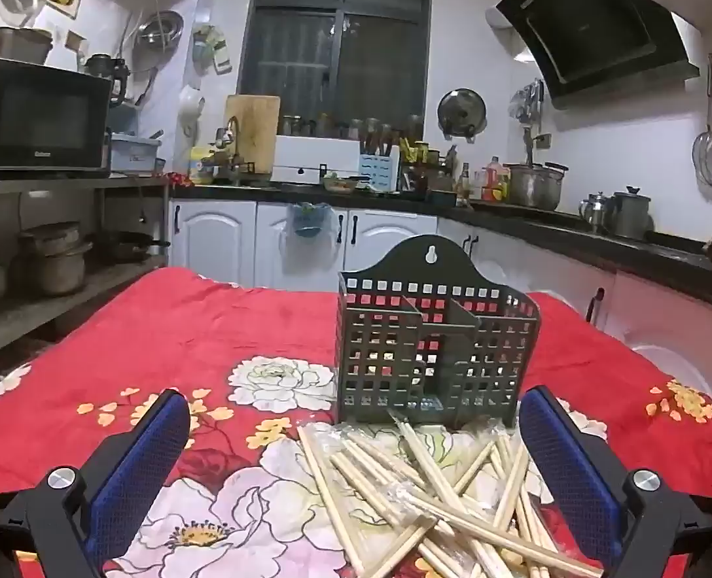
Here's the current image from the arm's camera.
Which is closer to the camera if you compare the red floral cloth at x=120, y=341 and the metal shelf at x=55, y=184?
red floral cloth
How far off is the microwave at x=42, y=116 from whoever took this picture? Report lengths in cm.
67.9
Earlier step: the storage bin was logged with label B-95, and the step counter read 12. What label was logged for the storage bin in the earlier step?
B-95
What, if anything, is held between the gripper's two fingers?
nothing gripped
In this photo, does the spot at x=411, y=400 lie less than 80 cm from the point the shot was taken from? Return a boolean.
True
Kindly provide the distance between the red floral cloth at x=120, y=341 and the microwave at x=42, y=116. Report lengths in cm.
71.4
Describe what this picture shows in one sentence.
A gripper faces a dark slotted basket and a pile of wrapped chopsticks on a red floral cloth, with a kitchen in the background.
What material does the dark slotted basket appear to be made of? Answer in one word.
plastic
